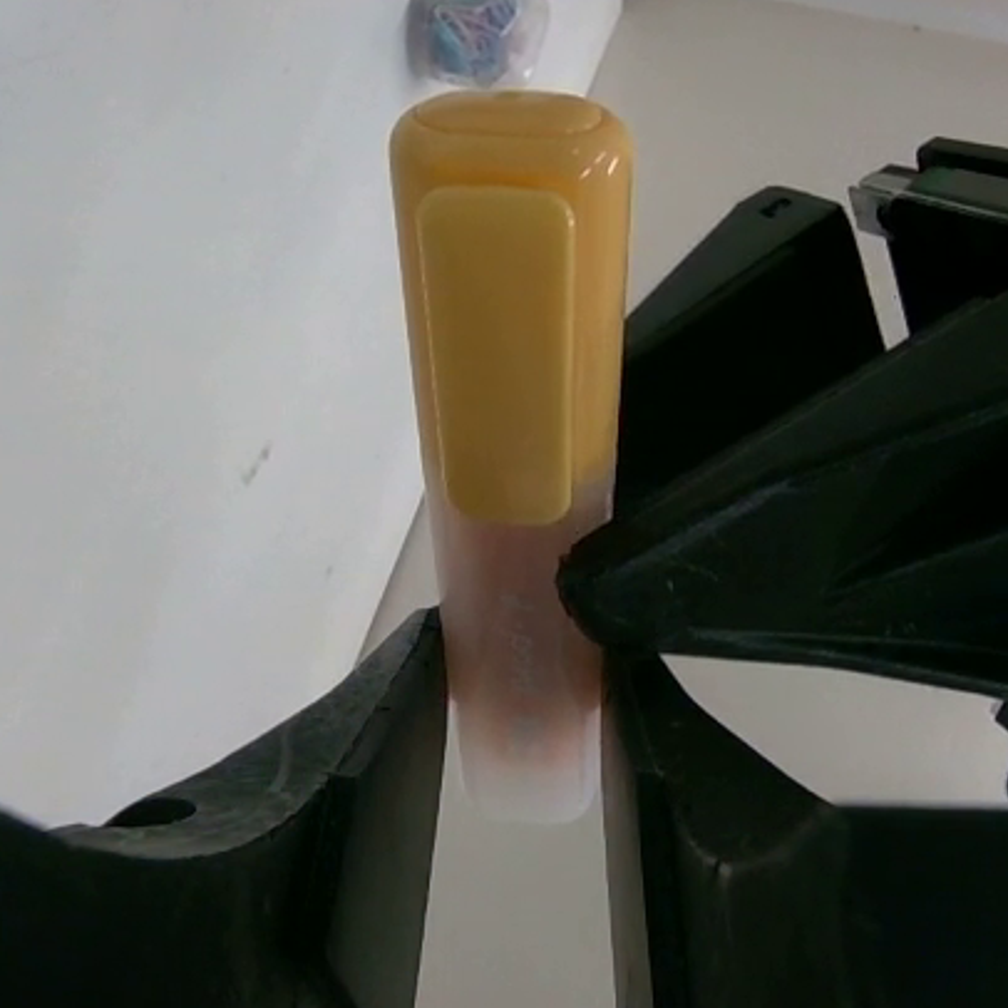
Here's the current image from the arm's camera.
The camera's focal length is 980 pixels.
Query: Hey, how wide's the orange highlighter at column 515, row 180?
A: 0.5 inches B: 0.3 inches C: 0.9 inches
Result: C
